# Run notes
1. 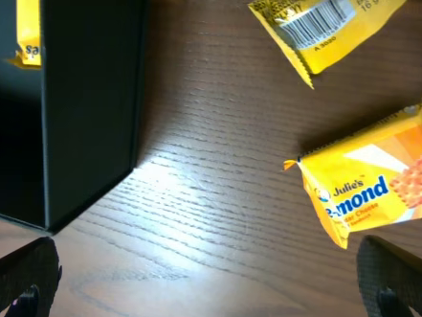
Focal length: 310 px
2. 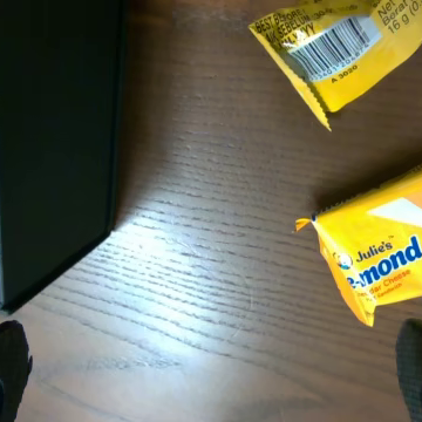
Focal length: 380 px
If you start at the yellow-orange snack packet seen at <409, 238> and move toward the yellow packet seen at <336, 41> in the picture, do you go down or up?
up
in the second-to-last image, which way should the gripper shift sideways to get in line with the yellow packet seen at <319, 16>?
right
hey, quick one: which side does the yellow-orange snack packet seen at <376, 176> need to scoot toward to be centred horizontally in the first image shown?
left
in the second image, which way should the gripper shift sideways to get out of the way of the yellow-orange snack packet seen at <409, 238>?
left
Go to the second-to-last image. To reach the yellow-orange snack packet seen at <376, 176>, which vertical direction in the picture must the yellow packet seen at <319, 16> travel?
down
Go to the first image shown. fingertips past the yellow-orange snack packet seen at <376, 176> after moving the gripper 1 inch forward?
no
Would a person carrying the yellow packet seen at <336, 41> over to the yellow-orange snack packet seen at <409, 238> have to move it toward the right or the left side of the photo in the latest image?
right
